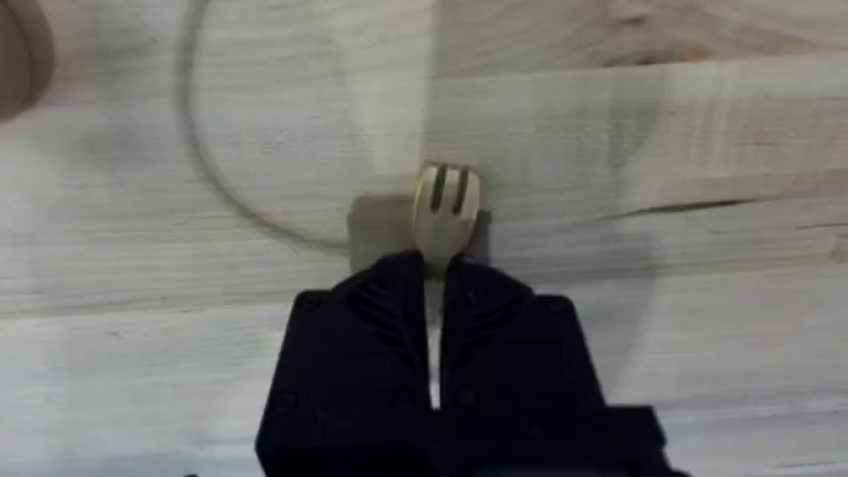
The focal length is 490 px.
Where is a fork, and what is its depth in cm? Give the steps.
Location: (445, 211)
Endpoints: (412, 215), (475, 224)
Span in pixels = sqrt((475 - 412)^2 + (224 - 215)^2) = 64 px
Physical span: about 2.7 cm
Distance from the camera = focal length * physical span / span in pixels = 490 * 2.7 / 64 = 20.7 cm
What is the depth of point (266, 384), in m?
0.240
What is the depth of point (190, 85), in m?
0.171
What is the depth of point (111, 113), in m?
0.175
